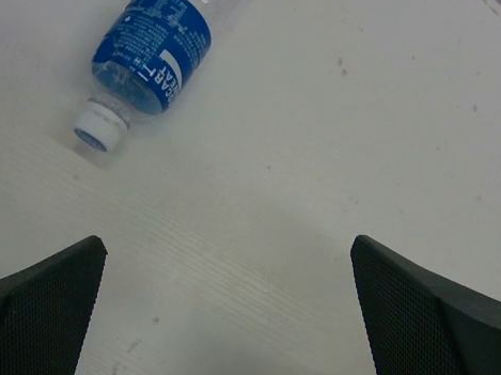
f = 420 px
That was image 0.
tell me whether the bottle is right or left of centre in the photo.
left

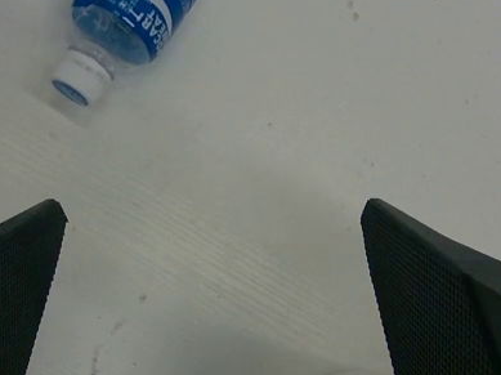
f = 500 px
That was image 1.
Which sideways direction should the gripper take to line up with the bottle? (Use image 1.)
left

